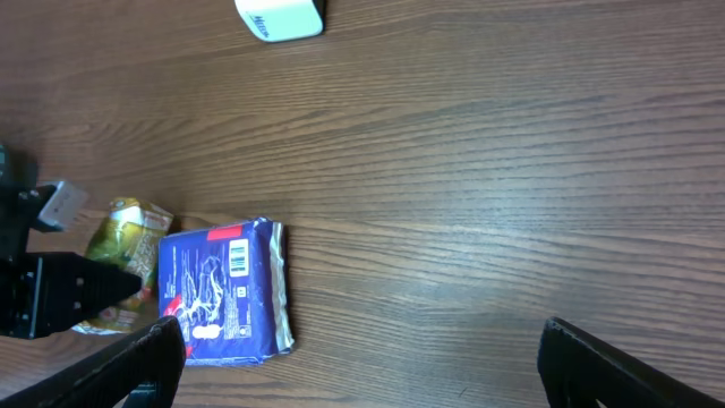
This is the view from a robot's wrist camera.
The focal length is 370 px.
gripper left of the green packet at pixel (137, 222)? Reply YES or NO.
NO
Straight-line check: does the purple packet at pixel (222, 292) lie more than 20 centimetres from the fingertips? Reply YES or NO.
YES
To reach the green packet at pixel (137, 222) in this image, which way should the purple packet at pixel (222, 292) go vertically?
up
